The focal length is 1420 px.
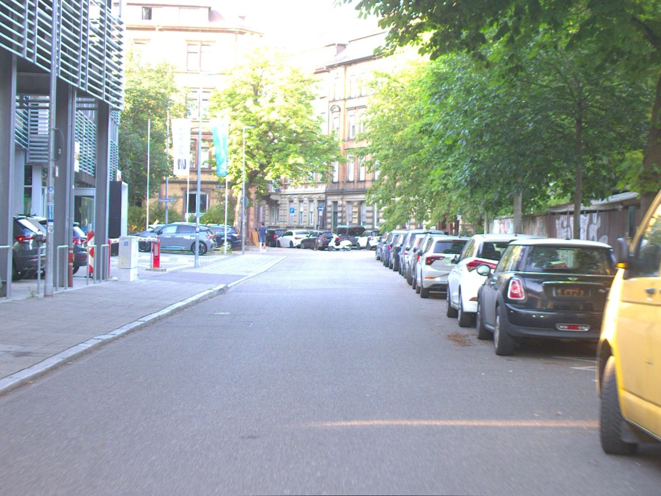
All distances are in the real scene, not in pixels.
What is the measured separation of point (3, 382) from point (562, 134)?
72.5ft

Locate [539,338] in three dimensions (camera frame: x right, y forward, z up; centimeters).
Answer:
(251, 1697, -108)

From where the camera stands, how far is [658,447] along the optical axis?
30.4 feet

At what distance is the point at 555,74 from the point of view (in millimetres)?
33135

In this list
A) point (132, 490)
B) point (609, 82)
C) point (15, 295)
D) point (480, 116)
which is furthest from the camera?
point (480, 116)

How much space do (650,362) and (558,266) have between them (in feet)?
26.7

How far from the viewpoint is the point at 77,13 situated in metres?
30.8

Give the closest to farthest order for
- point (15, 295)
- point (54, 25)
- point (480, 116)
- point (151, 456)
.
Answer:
point (151, 456) < point (15, 295) < point (54, 25) < point (480, 116)

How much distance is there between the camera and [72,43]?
28.2 meters

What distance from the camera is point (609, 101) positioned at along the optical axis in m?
31.7

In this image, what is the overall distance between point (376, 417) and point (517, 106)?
71.2 feet

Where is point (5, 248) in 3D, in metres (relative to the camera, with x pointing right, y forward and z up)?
(-5.57, 24.40, 0.00)

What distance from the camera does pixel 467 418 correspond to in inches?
439

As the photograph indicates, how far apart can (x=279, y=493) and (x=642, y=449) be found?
272 cm

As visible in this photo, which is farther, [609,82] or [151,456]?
[609,82]

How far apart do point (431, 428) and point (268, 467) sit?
6.88 feet

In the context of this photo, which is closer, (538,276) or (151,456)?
(151,456)

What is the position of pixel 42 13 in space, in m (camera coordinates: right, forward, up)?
(-5.27, 25.98, 4.27)

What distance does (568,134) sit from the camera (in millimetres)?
33943

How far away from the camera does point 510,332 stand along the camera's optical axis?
1681cm

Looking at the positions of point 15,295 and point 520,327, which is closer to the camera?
point 520,327

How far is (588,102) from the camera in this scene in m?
31.5

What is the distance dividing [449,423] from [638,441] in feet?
6.52
